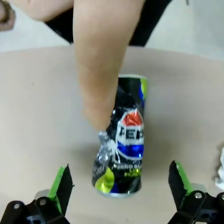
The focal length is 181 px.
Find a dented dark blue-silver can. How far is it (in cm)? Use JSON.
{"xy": [123, 147], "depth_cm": 15.3}
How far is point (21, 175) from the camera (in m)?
0.214
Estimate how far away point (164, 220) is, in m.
0.200
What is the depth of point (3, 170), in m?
0.217
